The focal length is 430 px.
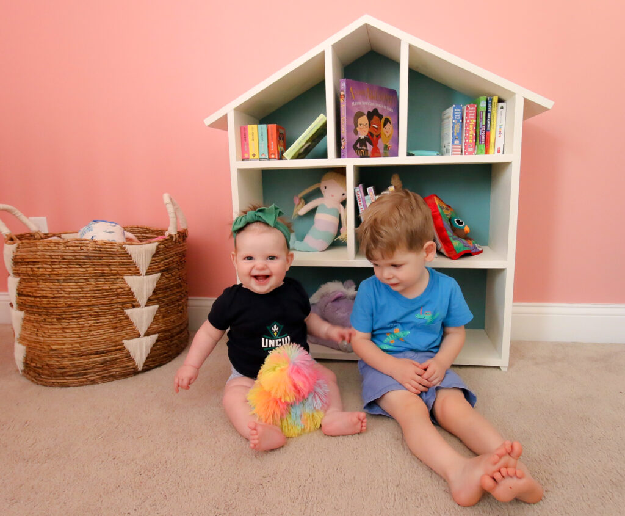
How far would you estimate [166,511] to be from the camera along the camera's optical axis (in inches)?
28.8

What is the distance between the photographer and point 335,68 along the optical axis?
4.10 feet

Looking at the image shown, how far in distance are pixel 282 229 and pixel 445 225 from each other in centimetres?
51

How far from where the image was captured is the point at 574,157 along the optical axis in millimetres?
1374

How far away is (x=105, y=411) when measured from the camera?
3.48ft

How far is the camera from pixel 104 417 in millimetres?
1034

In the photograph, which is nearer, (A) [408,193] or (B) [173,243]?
(A) [408,193]

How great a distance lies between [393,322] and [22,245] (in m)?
1.01

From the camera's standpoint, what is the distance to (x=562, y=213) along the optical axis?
1.41m

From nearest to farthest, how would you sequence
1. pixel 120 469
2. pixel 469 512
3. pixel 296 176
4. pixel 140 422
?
1. pixel 469 512
2. pixel 120 469
3. pixel 140 422
4. pixel 296 176

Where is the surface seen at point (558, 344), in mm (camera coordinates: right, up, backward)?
(824, -289, -1442)

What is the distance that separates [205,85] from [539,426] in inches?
56.6

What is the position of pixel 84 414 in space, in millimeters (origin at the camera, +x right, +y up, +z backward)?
(-556, -381, -1050)

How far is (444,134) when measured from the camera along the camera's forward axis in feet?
4.31

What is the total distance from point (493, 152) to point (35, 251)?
1.29 m

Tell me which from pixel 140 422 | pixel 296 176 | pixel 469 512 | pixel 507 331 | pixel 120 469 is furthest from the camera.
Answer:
pixel 296 176

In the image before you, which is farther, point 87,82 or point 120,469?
point 87,82

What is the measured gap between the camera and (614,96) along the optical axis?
1327 millimetres

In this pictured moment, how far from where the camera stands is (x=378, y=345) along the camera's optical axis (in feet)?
3.59

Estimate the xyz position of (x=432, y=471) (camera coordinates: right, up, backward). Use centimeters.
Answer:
(23, -41, -82)

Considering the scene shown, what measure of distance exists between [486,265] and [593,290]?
1.70ft

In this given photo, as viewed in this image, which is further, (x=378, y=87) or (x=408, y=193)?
(x=378, y=87)

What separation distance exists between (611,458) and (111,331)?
4.01 ft
